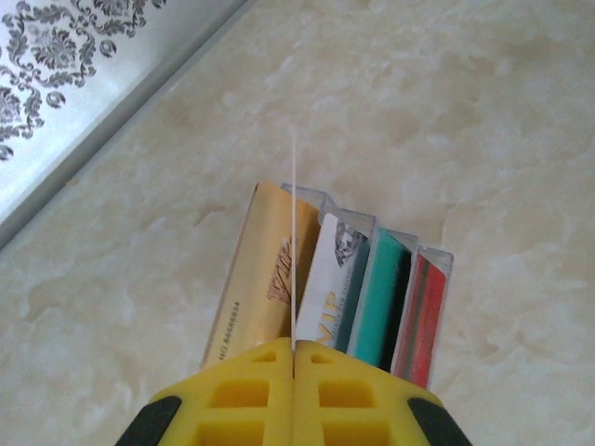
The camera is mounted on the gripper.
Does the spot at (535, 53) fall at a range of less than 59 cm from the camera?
yes
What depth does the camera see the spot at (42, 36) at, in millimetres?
About 260 mm from the camera.
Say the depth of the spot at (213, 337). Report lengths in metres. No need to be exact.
Depth: 0.15 m.
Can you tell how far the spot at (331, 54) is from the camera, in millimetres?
The camera is 309 mm from the spot at (331, 54).
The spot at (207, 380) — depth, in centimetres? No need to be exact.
7 cm, roughly.
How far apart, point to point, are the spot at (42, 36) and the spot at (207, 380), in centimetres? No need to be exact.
Estimated: 30 cm.
